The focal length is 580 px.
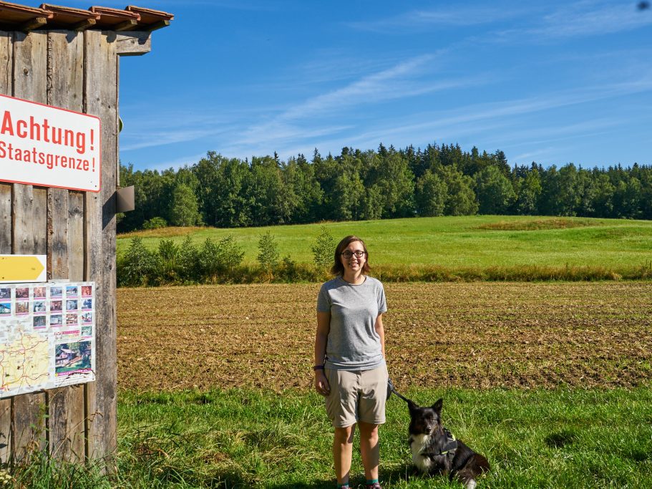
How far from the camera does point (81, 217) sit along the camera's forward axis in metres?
4.59

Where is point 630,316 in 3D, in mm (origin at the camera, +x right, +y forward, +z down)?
(8741, 16614, 2079)

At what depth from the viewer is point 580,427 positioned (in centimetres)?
628

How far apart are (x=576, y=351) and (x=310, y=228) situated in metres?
54.3

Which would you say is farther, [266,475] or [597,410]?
[597,410]

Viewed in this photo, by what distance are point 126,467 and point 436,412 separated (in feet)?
8.43

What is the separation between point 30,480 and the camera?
161 inches

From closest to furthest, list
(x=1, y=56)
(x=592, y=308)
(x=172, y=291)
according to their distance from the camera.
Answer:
1. (x=1, y=56)
2. (x=592, y=308)
3. (x=172, y=291)

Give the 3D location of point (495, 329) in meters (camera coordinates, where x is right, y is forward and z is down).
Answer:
(4.34, 14.78, 2.18)

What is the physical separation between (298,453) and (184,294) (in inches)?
822

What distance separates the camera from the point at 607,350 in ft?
38.0

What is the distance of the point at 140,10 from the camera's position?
15.2ft

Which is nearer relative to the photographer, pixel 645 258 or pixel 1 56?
pixel 1 56

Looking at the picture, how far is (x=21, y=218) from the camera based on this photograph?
13.9 feet

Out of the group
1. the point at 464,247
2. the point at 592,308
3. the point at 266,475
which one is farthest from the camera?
the point at 464,247

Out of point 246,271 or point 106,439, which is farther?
point 246,271

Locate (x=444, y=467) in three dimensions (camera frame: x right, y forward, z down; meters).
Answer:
(0.93, 4.51, 1.74)

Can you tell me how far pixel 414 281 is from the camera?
30.6 meters

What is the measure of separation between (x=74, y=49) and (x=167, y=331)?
1155cm

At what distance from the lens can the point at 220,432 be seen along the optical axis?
587 centimetres

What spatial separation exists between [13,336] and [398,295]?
20290 millimetres

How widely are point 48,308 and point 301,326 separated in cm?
1176

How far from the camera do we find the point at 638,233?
49975 millimetres
